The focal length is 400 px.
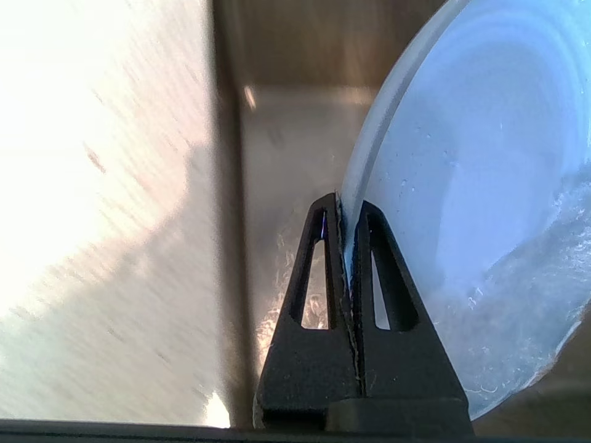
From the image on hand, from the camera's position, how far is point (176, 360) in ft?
0.746

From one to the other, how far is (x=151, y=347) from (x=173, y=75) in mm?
159

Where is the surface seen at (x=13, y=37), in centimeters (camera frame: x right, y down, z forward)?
(-16.0, -10.4, 22.8)

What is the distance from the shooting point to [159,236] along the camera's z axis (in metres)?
0.230

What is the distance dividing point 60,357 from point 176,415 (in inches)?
2.84

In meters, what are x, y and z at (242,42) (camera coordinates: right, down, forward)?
(-0.049, -0.168, 0.374)

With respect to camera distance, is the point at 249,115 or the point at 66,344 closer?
the point at 66,344

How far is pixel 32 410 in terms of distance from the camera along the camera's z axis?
21.6 cm

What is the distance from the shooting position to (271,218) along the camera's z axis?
451mm

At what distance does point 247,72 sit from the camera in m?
0.429

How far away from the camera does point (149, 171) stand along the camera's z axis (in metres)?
0.231

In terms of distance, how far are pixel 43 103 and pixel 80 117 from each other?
22 mm

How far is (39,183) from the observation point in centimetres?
22.3

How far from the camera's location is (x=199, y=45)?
0.241 m

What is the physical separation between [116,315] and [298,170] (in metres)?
0.280

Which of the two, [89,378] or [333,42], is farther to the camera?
[333,42]
